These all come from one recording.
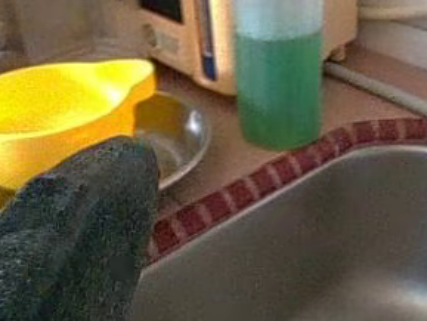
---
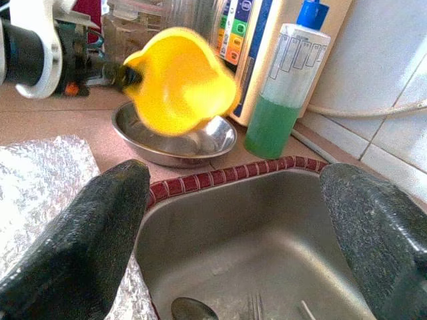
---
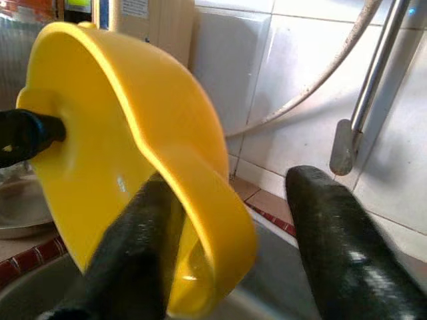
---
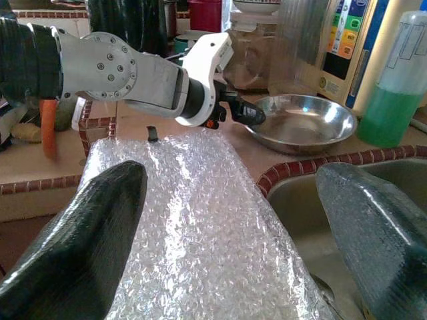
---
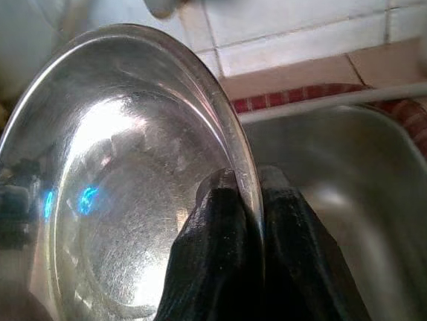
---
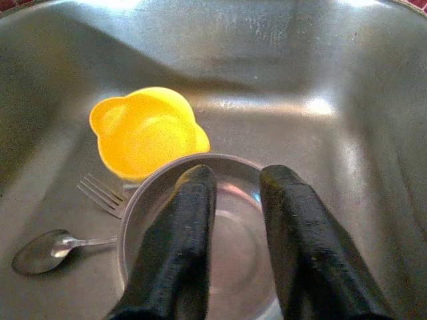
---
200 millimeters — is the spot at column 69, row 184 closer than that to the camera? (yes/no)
No
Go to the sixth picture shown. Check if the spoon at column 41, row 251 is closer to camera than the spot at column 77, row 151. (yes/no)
Yes
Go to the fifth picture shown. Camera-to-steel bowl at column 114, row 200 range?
The depth at the steel bowl at column 114, row 200 is 151 millimeters.
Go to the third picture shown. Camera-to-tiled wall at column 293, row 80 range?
The estimated depth of the tiled wall at column 293, row 80 from the camera is 398 millimeters.
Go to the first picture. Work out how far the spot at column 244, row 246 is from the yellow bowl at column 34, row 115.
The distance from the spot at column 244, row 246 to the yellow bowl at column 34, row 115 is 165 millimeters.
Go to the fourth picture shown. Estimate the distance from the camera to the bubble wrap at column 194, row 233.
From where the picture was taken, the bubble wrap at column 194, row 233 is about 227 millimeters away.
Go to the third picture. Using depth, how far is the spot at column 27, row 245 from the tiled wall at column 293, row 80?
The distance from the spot at column 27, row 245 to the tiled wall at column 293, row 80 is 392 millimeters.
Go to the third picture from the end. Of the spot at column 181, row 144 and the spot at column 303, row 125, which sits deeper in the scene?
Of the spot at column 181, row 144 and the spot at column 303, row 125, the one sitting further away is the spot at column 303, row 125.
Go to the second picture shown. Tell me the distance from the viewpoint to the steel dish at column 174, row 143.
Along the camera's viewing axis, the steel dish at column 174, row 143 is 370 millimeters out.
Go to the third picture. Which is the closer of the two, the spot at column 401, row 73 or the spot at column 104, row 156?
Of the spot at column 401, row 73 and the spot at column 104, row 156, nearest the camera position is the spot at column 104, row 156.
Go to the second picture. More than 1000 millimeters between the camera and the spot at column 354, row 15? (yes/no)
No
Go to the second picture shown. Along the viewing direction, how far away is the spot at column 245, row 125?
From where the picture was taken, the spot at column 245, row 125 is about 411 millimeters away.
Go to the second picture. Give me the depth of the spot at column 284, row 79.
From the look of it, the spot at column 284, row 79 is 329 millimeters from the camera.
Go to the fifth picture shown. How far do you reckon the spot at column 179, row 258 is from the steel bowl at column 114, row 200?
Measured in 3D, the distance from the spot at column 179, row 258 to the steel bowl at column 114, row 200 is 100 millimeters.
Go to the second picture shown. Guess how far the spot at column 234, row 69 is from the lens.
The spot at column 234, row 69 has a depth from the camera of 406 millimeters.
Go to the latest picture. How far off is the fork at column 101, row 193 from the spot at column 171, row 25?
The actual distance between the spot at column 171, row 25 and the fork at column 101, row 193 is close to 198 millimeters.
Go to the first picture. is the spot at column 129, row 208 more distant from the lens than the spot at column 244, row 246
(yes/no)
No
